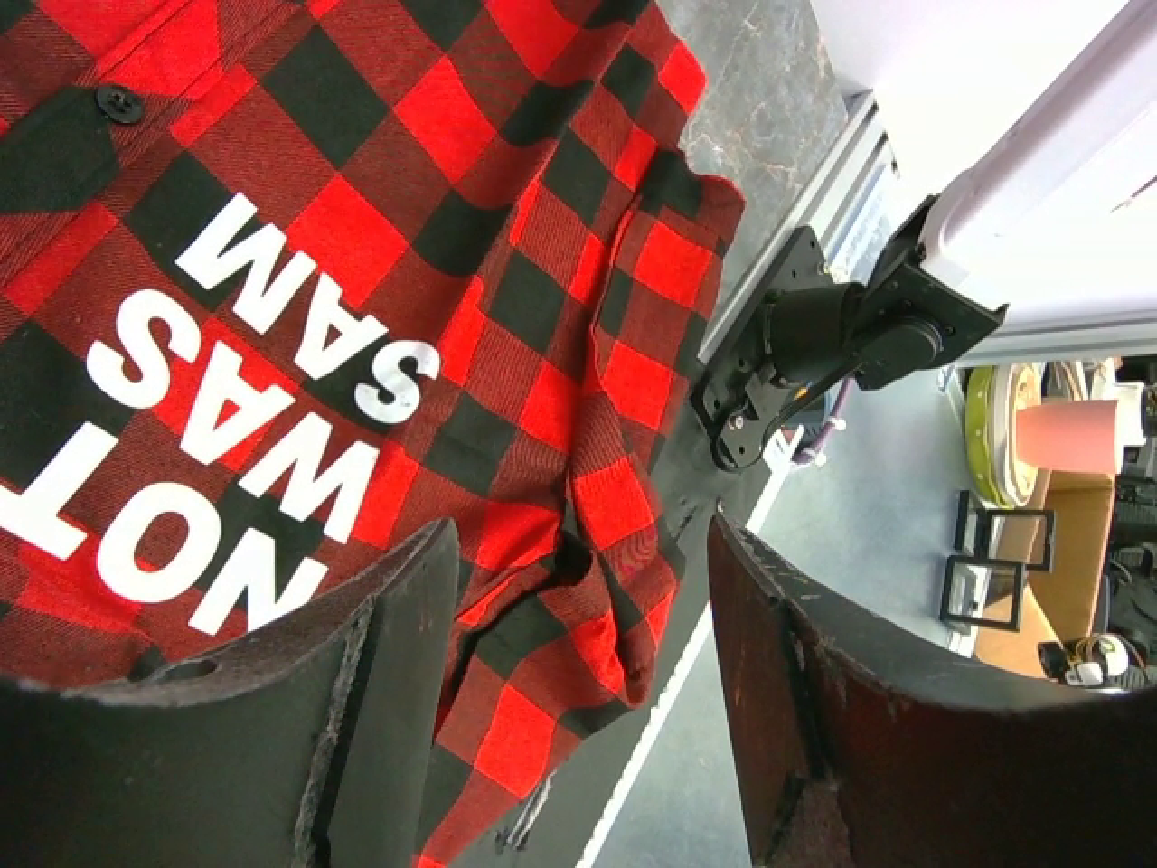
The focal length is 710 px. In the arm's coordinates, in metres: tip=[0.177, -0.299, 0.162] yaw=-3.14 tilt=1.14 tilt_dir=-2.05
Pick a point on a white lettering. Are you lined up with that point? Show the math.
White lettering: at (299, 451)
Going straight down, the gripper lands at: (295, 506)
Offset right in the image ≈ 0.002 m
Offset up in the image ≈ 0.021 m
Image right, in the arm's axes = (cos(yaw), sin(yaw)) = (cos(-3.14), sin(-3.14)) = (-1.000, -0.002)
Image up, in the arm's axes = (-sin(yaw), cos(yaw)) = (0.002, -1.000)
Move = offset right × image right + offset up × image up = 0.002 × (-1.000, -0.002) + 0.021 × (0.002, -1.000) = (-0.002, -0.021) m
Target = tip + move = (0.177, -0.299) + (-0.002, -0.021) = (0.175, -0.320) m
Distance to move = √((-0.002)² + (-0.021)²) = 0.021 m
Lined up (within 0.02 m)? 0.021 ≥ 0.02, so no
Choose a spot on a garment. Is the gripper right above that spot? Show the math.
Garment: at (358, 270)
Going straight down, the gripper lands at: (295, 506)
Offset right in the image ≈ 0.023 m
Offset up in the image ≈ 0.092 m
Image right, in the arm's axes = (cos(yaw), sin(yaw)) = (cos(-3.14), sin(-3.14)) = (-1.000, -0.002)
Image up, in the arm's axes = (-sin(yaw), cos(yaw)) = (0.002, -1.000)
Move = offset right × image right + offset up × image up = 0.023 × (-1.000, -0.002) + 0.092 × (0.002, -1.000) = (-0.023, -0.092) m
Target = tip + move = (0.177, -0.299) + (-0.023, -0.092) = (0.154, -0.391) m
Distance to move = √((-0.023)² + (-0.092)²) = 0.095 m
Lined up (within 0.02 m)? 0.095 ≥ 0.02, so no
